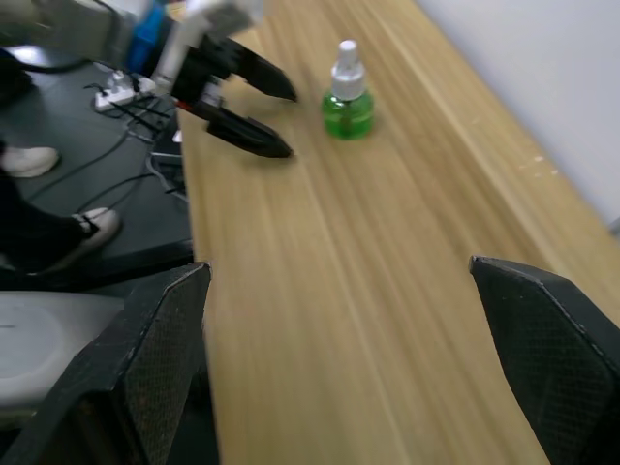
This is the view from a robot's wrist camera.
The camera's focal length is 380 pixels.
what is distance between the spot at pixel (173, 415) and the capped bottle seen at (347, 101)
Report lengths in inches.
Estimated: 12.4 in.
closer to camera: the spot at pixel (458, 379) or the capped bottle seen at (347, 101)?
The spot at pixel (458, 379) is nearer.
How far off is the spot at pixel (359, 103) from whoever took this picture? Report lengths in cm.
It's 34.3 cm away.
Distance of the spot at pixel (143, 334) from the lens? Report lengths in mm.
Approximately 65 mm.
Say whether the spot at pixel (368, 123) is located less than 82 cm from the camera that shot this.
yes
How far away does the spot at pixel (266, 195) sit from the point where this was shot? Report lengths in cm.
Depth: 33.8 cm.
